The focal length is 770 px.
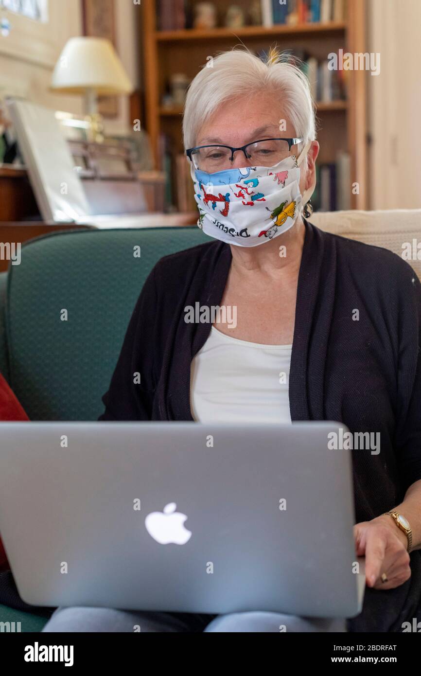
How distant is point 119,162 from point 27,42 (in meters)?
0.62

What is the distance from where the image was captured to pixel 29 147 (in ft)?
7.95

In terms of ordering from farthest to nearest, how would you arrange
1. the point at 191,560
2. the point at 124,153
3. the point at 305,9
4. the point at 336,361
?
the point at 305,9, the point at 124,153, the point at 336,361, the point at 191,560

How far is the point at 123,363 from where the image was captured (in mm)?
1296

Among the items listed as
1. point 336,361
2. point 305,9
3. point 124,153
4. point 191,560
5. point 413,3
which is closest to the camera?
point 191,560

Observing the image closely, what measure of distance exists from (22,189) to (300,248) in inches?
58.9

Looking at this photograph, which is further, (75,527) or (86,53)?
(86,53)

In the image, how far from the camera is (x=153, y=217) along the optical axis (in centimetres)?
320

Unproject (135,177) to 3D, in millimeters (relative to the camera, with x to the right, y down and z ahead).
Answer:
(-334, -712, 3404)

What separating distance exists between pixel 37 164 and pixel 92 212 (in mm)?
507

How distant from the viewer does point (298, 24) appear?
4.03 m

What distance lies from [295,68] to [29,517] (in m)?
0.84

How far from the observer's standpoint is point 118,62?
338cm

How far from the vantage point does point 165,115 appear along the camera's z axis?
4.44 meters

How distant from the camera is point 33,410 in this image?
58.5 inches

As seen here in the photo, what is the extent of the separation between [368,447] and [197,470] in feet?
1.45

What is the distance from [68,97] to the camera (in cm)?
368

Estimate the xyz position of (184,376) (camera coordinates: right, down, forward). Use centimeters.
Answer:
(-4, 6, 119)

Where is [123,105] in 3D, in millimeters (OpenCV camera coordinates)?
(-485, -1299, 4277)

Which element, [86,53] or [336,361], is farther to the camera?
[86,53]

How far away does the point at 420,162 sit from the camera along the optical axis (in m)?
2.85

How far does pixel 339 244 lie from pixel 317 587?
0.65m
